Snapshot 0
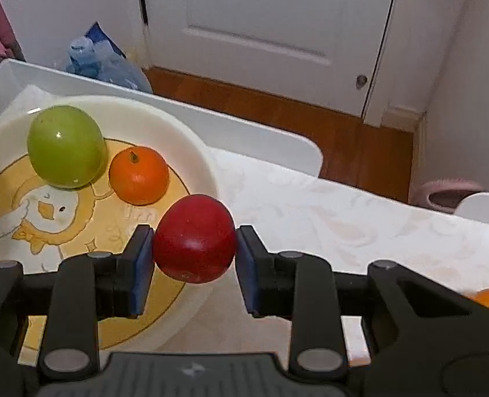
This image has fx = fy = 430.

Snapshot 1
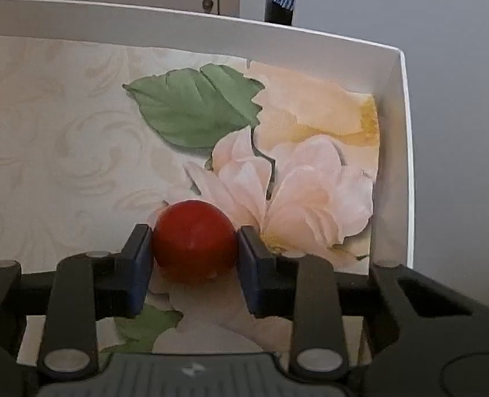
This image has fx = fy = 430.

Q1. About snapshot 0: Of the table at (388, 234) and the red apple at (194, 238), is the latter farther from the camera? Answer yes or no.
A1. no

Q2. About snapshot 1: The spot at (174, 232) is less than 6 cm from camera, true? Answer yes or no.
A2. no

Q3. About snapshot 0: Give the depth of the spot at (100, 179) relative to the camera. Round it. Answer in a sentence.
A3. I'd estimate 29 cm.

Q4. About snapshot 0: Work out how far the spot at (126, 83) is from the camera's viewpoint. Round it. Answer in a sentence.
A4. I'd say 89 cm.

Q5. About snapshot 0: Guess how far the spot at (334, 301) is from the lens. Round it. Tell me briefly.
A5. Roughly 8 cm from the viewpoint.

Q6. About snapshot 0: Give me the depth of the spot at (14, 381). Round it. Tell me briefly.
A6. Maybe 5 cm.

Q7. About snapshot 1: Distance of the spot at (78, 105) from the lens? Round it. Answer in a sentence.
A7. It's roughly 21 cm from the lens.

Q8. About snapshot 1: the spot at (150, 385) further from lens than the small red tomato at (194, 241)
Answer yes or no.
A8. no

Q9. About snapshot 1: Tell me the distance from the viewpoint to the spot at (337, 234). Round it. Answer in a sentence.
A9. It's 18 cm away.

